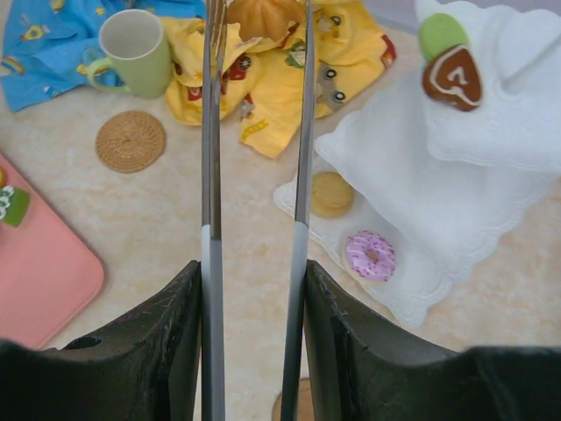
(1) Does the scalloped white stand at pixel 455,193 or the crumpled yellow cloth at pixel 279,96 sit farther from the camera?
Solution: My answer is the crumpled yellow cloth.
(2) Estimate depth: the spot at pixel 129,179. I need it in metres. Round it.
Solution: Somewhere near 0.53 m.
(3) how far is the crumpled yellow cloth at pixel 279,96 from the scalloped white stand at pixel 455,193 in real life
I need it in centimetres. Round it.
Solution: Close to 30 cm.
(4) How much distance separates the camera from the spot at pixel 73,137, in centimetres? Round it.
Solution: It's roughly 54 cm from the lens.
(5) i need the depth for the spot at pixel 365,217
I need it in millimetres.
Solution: 517 mm, roughly.
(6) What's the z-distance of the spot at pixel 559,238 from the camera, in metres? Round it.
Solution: That's 0.53 m.
